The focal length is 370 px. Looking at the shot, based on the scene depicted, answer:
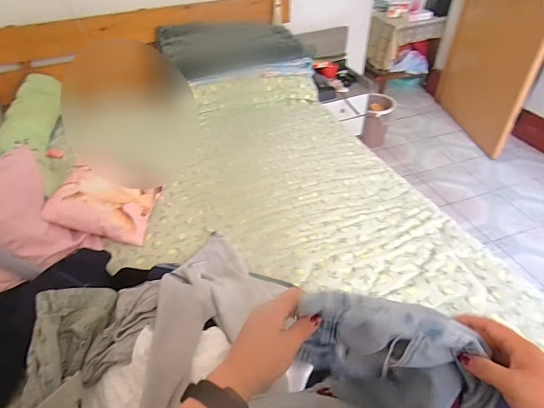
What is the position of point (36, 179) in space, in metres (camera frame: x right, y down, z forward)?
(-0.676, -0.071, 1.031)

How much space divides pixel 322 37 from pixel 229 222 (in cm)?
138.9

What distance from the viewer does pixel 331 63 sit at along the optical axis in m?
2.10

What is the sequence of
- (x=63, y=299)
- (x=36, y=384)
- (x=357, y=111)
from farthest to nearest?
(x=357, y=111), (x=63, y=299), (x=36, y=384)

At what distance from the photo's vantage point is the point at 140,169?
53.63 inches

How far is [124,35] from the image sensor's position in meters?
1.69

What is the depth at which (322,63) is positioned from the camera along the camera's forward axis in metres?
2.07

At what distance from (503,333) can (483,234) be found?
1715 mm

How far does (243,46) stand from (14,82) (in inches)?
40.82

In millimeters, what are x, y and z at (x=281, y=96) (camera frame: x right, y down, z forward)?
(40, -509, 1775)

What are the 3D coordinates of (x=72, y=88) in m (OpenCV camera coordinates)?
(-0.943, -0.545, 1.705)

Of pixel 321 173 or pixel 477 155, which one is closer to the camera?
pixel 321 173

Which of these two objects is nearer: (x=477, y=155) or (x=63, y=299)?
(x=63, y=299)

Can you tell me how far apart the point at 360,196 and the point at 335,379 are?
724 millimetres

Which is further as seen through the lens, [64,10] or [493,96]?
[493,96]

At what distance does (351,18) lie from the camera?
7.050 feet

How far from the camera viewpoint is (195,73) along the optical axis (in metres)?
1.60

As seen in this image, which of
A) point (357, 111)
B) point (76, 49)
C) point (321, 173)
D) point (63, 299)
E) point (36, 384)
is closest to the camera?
point (36, 384)

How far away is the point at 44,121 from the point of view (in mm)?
1556

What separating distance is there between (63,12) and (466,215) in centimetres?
228.6

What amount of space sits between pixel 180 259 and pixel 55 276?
326 mm

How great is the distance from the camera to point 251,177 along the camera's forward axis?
134.5 cm

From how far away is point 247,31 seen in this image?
5.586ft
